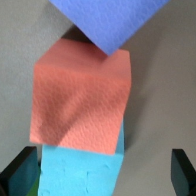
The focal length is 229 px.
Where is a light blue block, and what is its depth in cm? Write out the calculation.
Pixel: (81, 180)
Edge pixels: (41, 158), (121, 167)
Size in the image = sqrt((121 - 41)^2 + (167 - 158)^2) = 81 px
True size: about 5.9 cm
Depth = focal length * true size / size in the image = 229 * 5.9 / 81 = 16.7 cm
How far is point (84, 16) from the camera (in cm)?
12.4
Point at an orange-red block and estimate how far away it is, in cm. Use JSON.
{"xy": [81, 101], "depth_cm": 14.3}
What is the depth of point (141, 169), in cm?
24.7
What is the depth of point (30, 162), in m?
0.141
